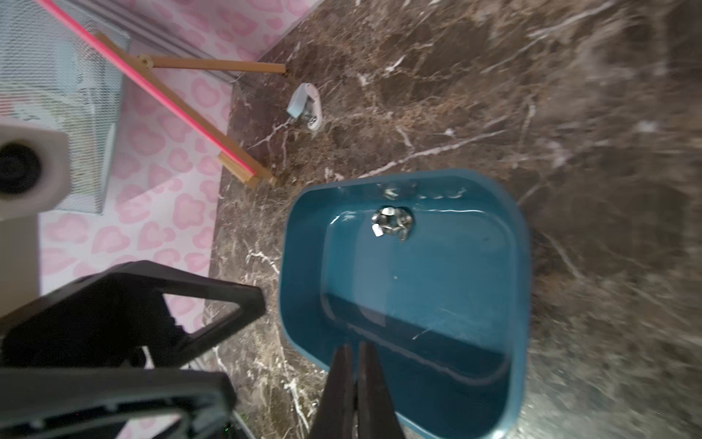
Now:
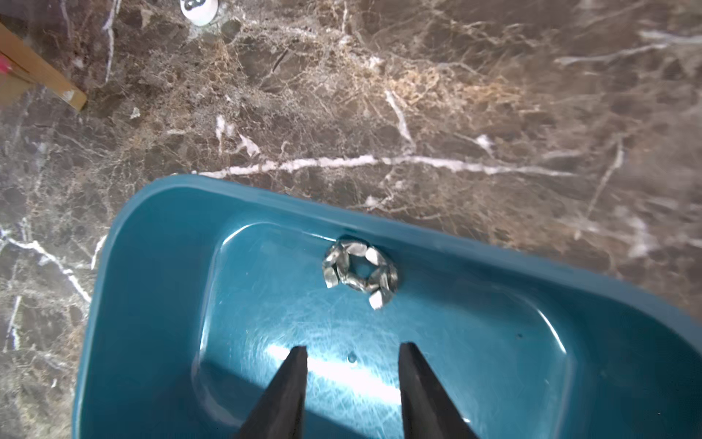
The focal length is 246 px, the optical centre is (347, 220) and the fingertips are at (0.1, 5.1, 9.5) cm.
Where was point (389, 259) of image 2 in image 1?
[406, 212]
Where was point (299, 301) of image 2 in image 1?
[365, 248]
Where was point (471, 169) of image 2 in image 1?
[445, 149]
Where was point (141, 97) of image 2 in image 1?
[296, 171]
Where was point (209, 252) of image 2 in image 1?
[323, 233]
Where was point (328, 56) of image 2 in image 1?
[368, 120]
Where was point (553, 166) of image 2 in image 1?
[491, 130]
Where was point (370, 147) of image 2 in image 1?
[392, 157]
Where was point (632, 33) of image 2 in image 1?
[524, 38]
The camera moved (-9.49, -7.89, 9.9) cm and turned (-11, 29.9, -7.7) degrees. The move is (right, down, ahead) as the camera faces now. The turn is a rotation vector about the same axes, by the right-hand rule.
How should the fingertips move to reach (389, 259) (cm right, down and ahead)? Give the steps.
Same point in image 1: (406, 212)
Lens distortion: small
With the camera's turn undone = (406, 212) rotated by (11, -29.9, 7.7) degrees = (278, 162)
Parallax in x = 278 − 389 = -111 px
Pixels from centre = 278 − 347 = -69 px
Depth = (focal length × move right − pixels from centre × move ahead) / parallax = (246 × (-9.49) − (-69) × 9.9) / (-111) = (-2334.54 − (-683.1)) / (-111) = -1651.44 / (-111) = 14.9 cm
Right of the camera ≈ 2.5 cm
Down from the camera ≈ 2.2 cm
Offset = (right, down, depth) − fingertips = (2.5, 2.2, 14.9) − (0.1, 5.1, 9.5) = (2.4, -2.9, 5.4) cm
Between the fingers? no
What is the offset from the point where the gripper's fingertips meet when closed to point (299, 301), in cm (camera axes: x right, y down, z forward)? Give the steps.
Same point in image 1: (365, 248)
Lens distortion: small
With the camera's turn undone = (365, 248) rotated by (11, -29.9, 7.7) degrees = (228, 193)
Parallax in y = 193 − 301 = -108 px
Pixels from centre = 193 − 220 = -27 px
Depth = (focal length × move down − pixels from centre × move ahead) / parallax = (246 × (-7.89) − (-27) × 9.9) / (-108) = (-1940.94 − (-267.3)) / (-108) = -1673.64 / (-108) = 15.5 cm
Right of the camera ≈ -3.0 cm
Down from the camera ≈ 4.8 cm
Offset = (right, down, depth) − fingertips = (-3.0, 4.8, 15.5) − (0.1, 5.1, 9.5) = (-3.1, -0.3, 6.0) cm
Between the fingers? no
